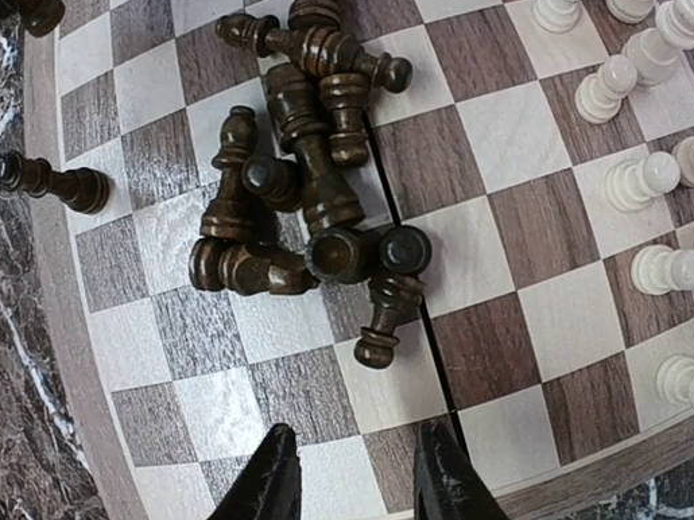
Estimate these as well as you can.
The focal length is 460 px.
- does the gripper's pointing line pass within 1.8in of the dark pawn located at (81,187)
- No
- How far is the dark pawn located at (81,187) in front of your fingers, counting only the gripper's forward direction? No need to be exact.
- About 0.07m
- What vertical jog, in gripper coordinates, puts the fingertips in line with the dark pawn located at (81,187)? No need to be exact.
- 0.03m up
